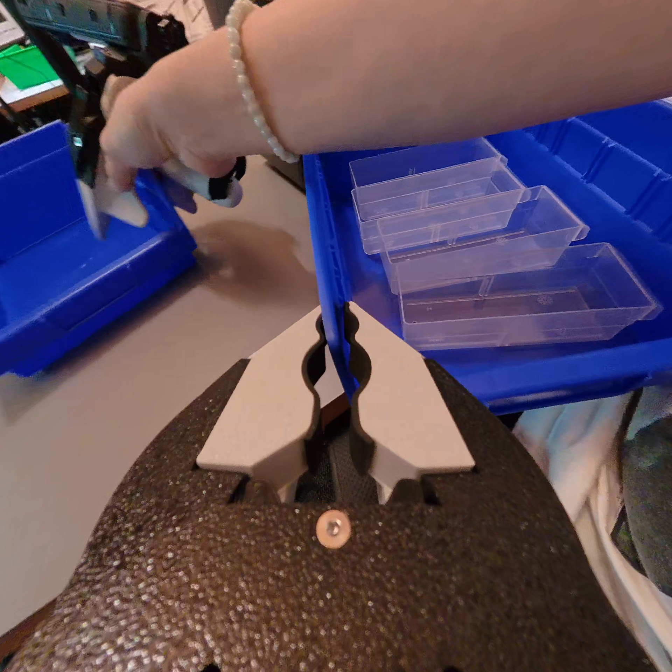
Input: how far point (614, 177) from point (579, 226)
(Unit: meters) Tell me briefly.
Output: Point (614, 177) and point (579, 226) are 0.034 meters apart.
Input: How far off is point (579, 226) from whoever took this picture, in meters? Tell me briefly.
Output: In camera coordinates, point (579, 226) has a depth of 0.207 meters.
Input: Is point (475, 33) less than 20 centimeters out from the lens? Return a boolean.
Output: true
